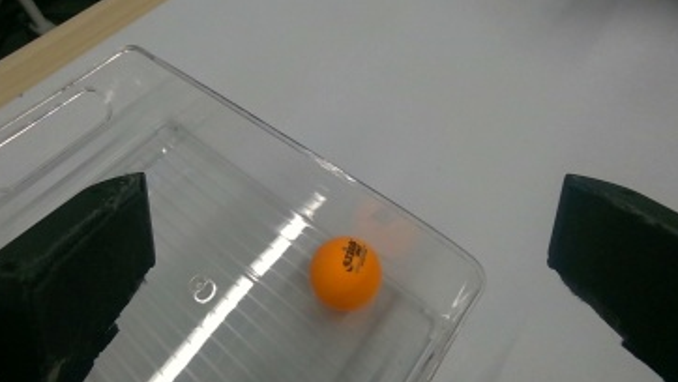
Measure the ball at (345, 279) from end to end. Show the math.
Real size: about 3.9 cm
Endpoints: (345, 236), (345, 311)
Size in pixels = 311 - 236 = 75 px
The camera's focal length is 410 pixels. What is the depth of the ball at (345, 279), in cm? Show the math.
Distance from the camera = focal length * real size / size in pixels = 410 * 3.9 / 75 = 21.3 cm
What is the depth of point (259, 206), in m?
0.29
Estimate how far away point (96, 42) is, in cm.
43.6
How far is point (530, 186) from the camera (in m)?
0.29
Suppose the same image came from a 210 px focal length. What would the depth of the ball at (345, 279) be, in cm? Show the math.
Distance from the camera = focal length * real size / size in pixels = 210 * 3.9 / 75 = 10.9 cm
